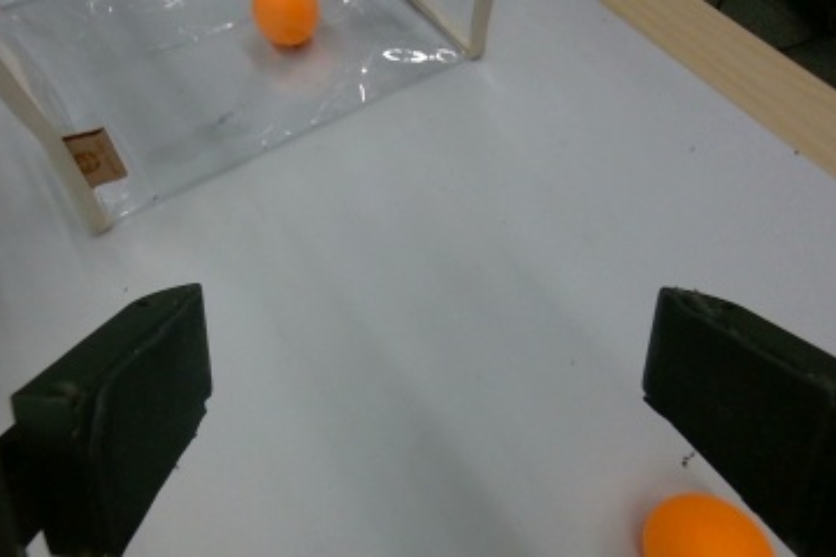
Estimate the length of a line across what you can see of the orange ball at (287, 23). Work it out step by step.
Actual span ≈ 3.6 cm
Edge pixels: (256, 23), (316, 23)
Span in the image = 316 − 256 = 60 px
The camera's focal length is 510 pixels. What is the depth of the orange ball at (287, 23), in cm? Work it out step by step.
Depth = focal length × actual span ÷ span in the image = 510 × 3.6 ÷ 60 = 30.6 cm
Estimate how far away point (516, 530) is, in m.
0.196
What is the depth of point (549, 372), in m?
0.226
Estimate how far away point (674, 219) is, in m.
0.265
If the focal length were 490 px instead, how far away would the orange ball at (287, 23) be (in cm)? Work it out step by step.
Depth = focal length × actual span ÷ span in the image = 490 × 3.6 ÷ 60 = 29.4 cm
